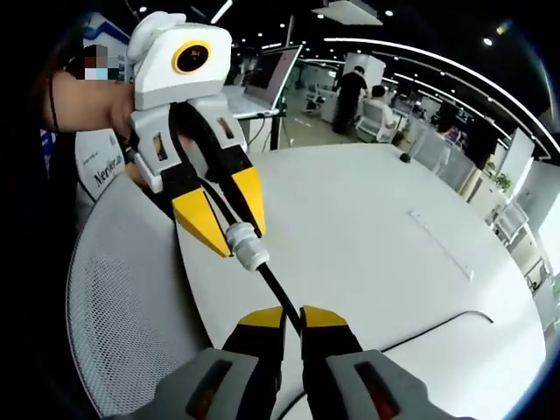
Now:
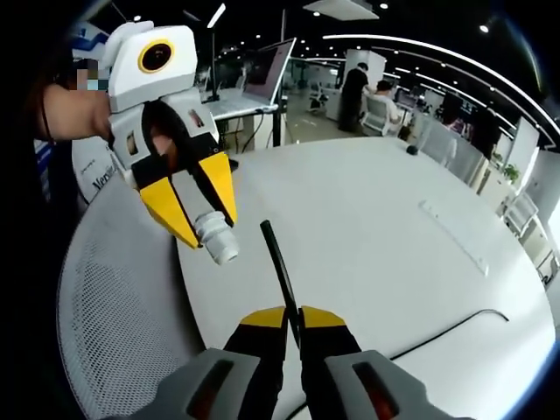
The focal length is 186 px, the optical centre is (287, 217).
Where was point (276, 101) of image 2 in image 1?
[277, 106]
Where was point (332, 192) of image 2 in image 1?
[328, 197]
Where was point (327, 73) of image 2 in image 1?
[325, 75]
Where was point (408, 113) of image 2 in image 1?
[403, 118]
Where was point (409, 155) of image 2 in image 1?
[403, 163]
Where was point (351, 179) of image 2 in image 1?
[345, 185]
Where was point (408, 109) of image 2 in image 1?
[403, 115]
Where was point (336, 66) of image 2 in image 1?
[335, 69]
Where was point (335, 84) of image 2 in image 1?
[332, 86]
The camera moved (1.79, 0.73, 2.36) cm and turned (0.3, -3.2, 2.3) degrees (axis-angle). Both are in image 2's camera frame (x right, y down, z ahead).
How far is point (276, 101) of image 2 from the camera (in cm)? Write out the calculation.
Same point in image 1: (277, 106)
Lens distortion: too large to triangulate
Depth ≈ 54.3 cm
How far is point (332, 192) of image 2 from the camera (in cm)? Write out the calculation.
Same point in image 1: (328, 197)
Lens distortion: small
Without the rotation = (328, 197) rotated by (-0.3, 3.2, -2.3) degrees = (338, 196)
Shift in x = 338 - 332 = 6 px, too small to triangulate
Depth ≈ 43.5 cm
